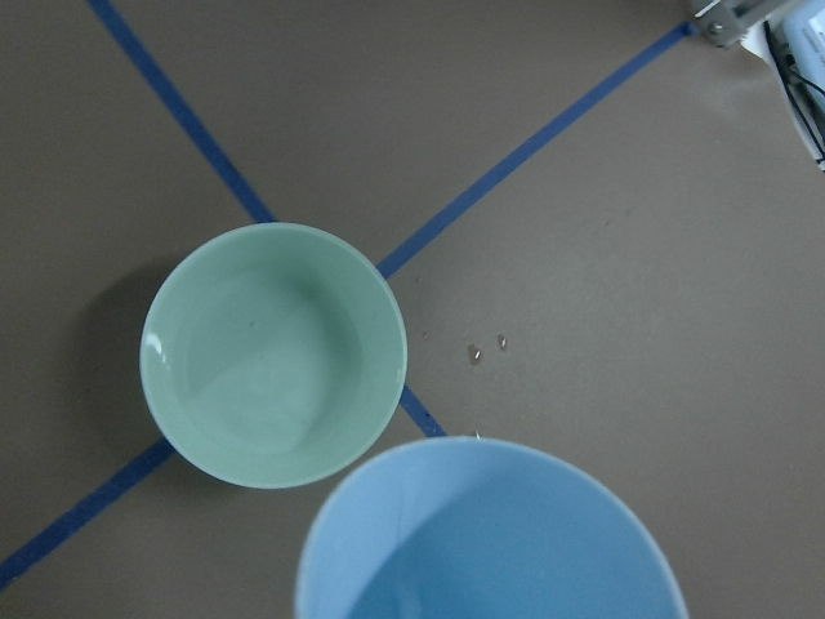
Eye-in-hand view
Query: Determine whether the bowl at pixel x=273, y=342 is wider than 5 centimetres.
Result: Yes.
